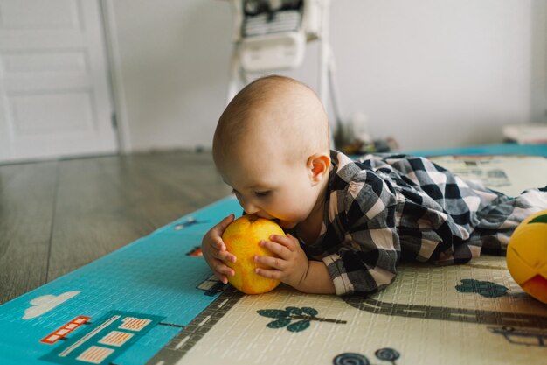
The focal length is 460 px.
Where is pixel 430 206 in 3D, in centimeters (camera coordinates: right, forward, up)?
(23, 68, -3)

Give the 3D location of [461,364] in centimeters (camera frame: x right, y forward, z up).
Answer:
(18, 44, -17)

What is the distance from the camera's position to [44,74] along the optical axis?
255 centimetres

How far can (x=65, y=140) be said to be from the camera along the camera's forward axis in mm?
2641

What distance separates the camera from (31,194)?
1.64 metres

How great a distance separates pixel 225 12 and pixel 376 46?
824 mm

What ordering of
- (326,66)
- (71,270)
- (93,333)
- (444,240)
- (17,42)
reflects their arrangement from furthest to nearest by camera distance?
1. (17,42)
2. (326,66)
3. (71,270)
4. (444,240)
5. (93,333)

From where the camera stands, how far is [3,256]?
942 millimetres

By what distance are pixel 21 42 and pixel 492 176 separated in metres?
2.45

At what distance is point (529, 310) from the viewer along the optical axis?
542mm

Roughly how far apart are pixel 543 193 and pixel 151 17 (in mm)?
2326

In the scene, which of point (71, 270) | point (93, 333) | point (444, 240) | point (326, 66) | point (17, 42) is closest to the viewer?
point (93, 333)

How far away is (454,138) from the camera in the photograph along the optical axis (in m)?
2.10

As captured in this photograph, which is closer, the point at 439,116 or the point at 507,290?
the point at 507,290

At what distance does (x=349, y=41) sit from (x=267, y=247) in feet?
5.94

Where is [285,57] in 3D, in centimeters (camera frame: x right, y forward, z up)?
(4, 170, 46)

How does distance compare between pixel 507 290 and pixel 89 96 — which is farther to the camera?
pixel 89 96

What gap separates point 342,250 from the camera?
640 mm

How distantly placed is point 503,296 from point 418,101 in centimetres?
168

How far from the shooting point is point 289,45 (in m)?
1.69

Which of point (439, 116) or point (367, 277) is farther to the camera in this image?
point (439, 116)

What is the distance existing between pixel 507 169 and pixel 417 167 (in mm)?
581

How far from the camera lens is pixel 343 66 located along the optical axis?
7.34 ft
